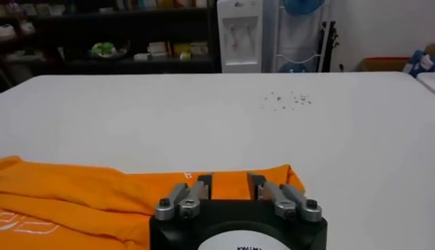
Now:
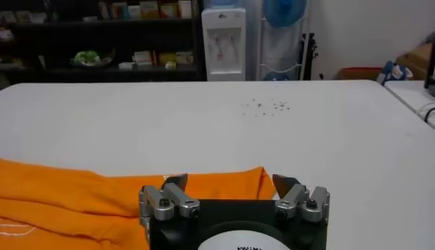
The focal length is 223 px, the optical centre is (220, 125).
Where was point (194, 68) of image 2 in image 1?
[209, 59]
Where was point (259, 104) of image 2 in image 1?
[279, 98]
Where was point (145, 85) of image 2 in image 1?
[160, 77]
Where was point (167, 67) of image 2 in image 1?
[181, 58]
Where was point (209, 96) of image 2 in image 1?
[226, 88]
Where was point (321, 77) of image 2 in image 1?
[342, 68]
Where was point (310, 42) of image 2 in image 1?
[330, 31]
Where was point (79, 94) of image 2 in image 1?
[96, 86]
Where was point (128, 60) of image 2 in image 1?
[143, 51]
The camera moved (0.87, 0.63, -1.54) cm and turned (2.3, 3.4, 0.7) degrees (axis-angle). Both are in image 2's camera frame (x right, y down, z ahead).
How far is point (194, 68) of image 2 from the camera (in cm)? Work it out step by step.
In image 1: (209, 59)
Lens distortion: small
Corrected for the turn = (209, 59) rotated by (-2.3, -3.4, -0.7) degrees = (195, 69)
Disparity in x = 195 − 194 = 1 px, too small to triangulate
Depth by eye ≈ 181.6 cm
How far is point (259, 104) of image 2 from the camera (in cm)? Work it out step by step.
In image 1: (279, 98)
Lens distortion: small
Corrected for the turn = (279, 98) rotated by (-2.3, -3.4, -0.7) degrees = (265, 107)
Disparity in x = 265 − 259 = 6 px, too small to triangulate
Depth by eye ≈ 55.7 cm
